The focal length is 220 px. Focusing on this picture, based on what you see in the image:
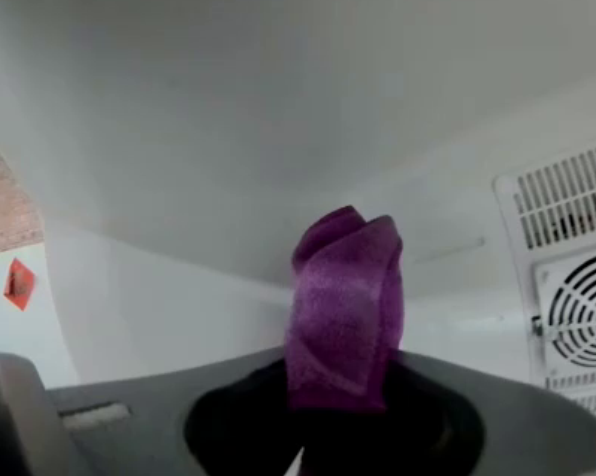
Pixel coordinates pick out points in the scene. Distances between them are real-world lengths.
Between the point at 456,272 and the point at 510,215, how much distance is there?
0.06m

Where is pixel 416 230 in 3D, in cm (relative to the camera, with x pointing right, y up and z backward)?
(8.8, 0.6, -15.5)

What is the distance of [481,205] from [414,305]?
9.4 centimetres

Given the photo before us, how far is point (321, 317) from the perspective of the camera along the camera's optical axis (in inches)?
3.21

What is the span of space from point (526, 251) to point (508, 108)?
0.302ft

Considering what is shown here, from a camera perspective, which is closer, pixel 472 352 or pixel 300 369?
pixel 300 369

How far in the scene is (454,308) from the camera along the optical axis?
140 mm

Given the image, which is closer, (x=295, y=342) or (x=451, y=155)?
(x=295, y=342)

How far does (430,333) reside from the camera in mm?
156

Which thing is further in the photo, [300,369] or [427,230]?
[427,230]

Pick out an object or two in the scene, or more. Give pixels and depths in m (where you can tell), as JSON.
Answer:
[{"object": "slotted vent", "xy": [581, 190]}, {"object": "cloth", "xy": [345, 293], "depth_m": 0.081}, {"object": "white back wall", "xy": [300, 82]}]

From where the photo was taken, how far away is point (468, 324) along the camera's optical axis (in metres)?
0.13

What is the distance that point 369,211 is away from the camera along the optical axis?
181 millimetres

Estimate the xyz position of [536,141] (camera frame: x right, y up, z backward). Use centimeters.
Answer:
(14.0, 6.0, -8.3)

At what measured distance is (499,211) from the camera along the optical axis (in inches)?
4.32

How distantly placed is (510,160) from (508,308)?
10.1 cm

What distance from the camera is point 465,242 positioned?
0.13 m

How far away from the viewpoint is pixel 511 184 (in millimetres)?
101
